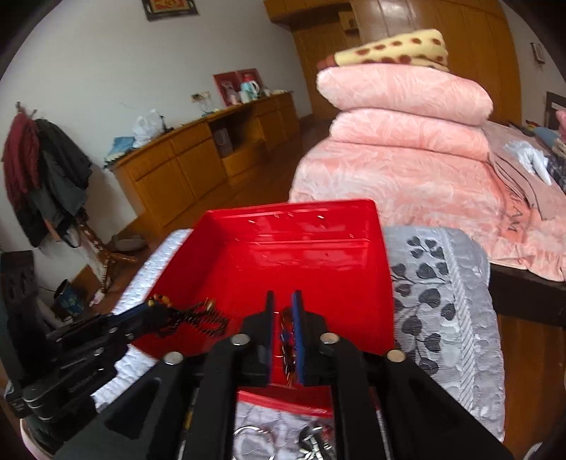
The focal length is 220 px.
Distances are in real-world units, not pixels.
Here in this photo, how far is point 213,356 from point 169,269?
216mm

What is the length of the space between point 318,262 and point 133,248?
159.5 cm

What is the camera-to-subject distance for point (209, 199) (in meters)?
1.686

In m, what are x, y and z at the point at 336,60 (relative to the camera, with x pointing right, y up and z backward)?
(0.204, 0.693, -0.600)

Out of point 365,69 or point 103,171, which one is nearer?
point 365,69

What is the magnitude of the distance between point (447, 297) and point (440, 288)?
0.015 metres

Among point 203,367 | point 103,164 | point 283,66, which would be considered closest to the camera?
point 203,367

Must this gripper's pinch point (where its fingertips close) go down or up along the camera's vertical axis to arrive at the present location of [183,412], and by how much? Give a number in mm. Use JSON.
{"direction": "down", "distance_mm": 20}

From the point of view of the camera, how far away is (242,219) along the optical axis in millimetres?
320

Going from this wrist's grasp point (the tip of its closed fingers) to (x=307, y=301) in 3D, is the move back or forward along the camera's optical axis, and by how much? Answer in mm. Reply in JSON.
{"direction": "forward", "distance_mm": 112}

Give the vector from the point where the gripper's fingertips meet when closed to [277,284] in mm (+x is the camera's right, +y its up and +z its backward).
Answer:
(-8, -18, -145)

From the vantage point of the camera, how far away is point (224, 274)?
0.309 m

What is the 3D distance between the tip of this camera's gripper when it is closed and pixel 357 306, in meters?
0.126

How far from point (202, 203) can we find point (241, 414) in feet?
5.510

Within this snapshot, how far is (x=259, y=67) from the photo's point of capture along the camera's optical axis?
2.334m

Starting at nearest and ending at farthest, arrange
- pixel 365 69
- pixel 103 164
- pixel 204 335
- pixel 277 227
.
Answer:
pixel 204 335 < pixel 277 227 < pixel 365 69 < pixel 103 164

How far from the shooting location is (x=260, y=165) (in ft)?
6.766

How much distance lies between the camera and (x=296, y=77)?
3.004m

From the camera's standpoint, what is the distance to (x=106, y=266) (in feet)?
3.953

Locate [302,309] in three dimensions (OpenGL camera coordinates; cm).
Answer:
(0.9, -3.2, -10.0)

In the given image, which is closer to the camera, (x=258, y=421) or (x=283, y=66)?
(x=258, y=421)

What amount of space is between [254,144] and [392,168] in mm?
1687

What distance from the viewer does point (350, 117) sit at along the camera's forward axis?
69.6cm

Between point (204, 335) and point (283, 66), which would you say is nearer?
point (204, 335)

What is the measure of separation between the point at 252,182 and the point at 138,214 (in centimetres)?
104.4

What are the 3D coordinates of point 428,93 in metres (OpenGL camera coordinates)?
(0.461, 0.468, -0.452)

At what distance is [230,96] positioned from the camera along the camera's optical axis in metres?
2.108
